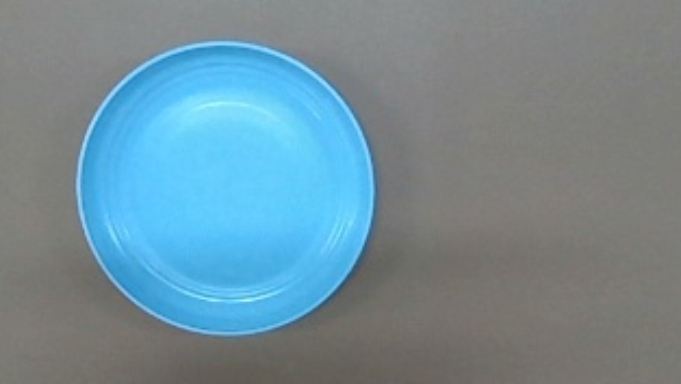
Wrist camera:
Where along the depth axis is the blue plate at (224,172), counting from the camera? About 56.8 cm.
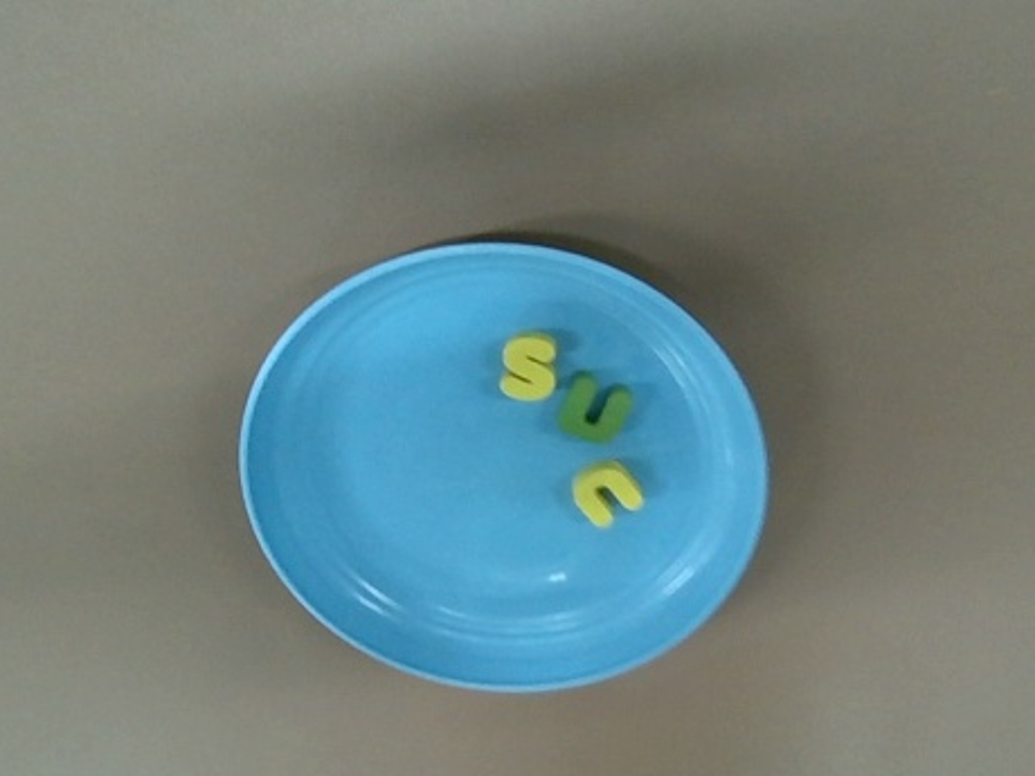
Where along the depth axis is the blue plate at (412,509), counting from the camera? About 34.9 cm.
